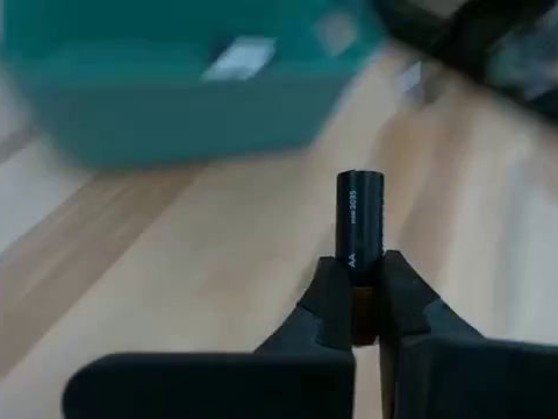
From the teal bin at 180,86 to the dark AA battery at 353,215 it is 120 millimeters.
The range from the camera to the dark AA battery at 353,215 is 103 millimeters.
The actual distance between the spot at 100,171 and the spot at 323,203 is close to 138 millimeters.
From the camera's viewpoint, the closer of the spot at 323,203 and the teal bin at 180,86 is the teal bin at 180,86.
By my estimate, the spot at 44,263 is 193 millimeters from the camera.
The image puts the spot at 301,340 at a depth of 61 millimeters.
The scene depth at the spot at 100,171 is 230 millimeters.
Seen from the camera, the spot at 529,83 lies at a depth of 355 millimeters.
